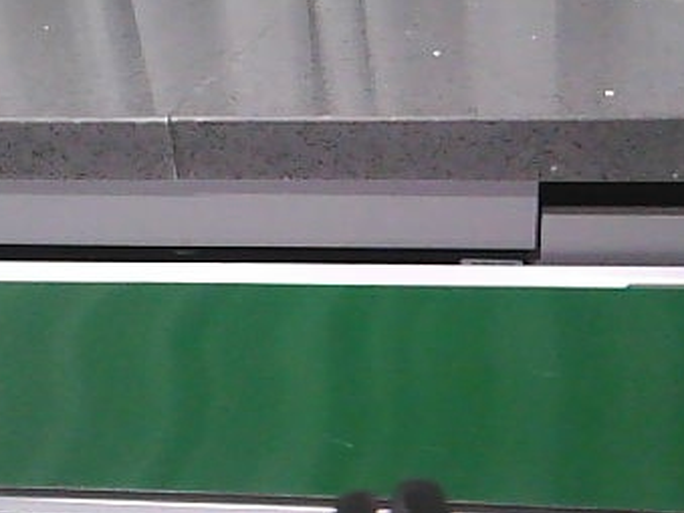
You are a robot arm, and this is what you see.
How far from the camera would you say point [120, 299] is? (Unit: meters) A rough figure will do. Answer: 0.44 meters
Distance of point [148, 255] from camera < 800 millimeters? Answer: yep
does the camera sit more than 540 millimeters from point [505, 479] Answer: nope
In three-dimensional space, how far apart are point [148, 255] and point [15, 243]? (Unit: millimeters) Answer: 88 millimeters
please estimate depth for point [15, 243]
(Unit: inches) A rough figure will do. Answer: 26 inches
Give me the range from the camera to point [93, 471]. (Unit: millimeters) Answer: 328 millimeters
